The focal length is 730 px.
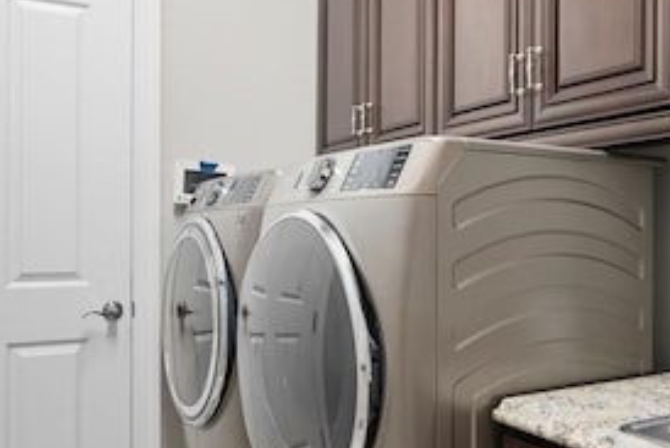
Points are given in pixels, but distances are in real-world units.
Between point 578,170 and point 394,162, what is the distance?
416 millimetres

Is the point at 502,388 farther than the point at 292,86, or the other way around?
the point at 292,86

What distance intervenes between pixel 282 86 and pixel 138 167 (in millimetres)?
615

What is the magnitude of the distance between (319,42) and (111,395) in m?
1.46

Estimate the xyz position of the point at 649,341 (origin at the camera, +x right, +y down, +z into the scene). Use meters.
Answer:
(0.72, 0.27, 1.60)

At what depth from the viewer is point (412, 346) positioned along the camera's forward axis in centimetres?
128

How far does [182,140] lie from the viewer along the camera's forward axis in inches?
104

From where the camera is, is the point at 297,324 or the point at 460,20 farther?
the point at 460,20

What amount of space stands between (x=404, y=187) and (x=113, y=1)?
5.40 feet

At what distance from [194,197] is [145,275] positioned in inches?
12.3

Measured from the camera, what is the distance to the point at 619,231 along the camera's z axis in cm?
156

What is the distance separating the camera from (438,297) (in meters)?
1.29

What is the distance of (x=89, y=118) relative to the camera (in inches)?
98.7

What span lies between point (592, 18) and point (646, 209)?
1.50 feet

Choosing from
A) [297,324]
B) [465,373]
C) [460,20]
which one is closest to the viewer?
[465,373]

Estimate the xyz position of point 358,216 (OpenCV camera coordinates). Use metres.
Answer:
(0.05, -0.01, 1.40)

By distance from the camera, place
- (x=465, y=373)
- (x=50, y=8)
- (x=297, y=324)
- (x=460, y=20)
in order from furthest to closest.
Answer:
(x=50, y=8), (x=460, y=20), (x=297, y=324), (x=465, y=373)

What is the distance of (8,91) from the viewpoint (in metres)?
2.41

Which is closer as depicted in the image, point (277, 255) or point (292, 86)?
point (277, 255)

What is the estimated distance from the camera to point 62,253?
2.47m

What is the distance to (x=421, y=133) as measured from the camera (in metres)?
2.08

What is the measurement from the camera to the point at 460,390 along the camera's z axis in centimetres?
131

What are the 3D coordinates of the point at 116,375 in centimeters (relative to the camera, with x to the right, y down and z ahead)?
(-72, 51, 253)
